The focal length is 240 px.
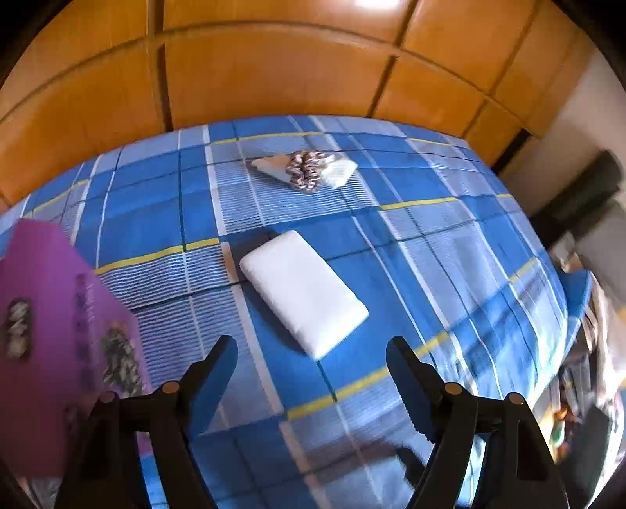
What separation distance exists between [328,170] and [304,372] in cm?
18.6

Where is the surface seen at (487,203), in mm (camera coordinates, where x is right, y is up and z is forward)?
(336, 134, 354)

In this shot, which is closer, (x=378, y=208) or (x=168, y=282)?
(x=168, y=282)

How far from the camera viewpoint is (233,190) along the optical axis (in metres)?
0.233

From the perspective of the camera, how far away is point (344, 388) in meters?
0.165

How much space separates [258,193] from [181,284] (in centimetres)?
12.2

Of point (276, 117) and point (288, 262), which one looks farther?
point (276, 117)

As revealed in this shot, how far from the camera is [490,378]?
0.187 metres

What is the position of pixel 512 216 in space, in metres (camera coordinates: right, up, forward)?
(0.428, 0.121, 0.367)

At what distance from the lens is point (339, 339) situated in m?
0.175

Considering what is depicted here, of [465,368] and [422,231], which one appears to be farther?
[422,231]

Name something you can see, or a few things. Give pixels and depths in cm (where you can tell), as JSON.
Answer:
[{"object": "ruffled scrunchie", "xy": [307, 170], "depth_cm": 22.0}, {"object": "purple box", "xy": [59, 337]}, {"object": "blue plaid cloth", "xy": [411, 251], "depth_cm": 24.6}]

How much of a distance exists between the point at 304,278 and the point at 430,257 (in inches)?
6.03

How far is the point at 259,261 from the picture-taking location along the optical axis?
18.5cm

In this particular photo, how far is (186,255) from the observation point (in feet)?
0.622

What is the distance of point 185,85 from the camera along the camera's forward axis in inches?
9.09

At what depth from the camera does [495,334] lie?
0.703ft

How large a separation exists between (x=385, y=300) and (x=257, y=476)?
0.592ft
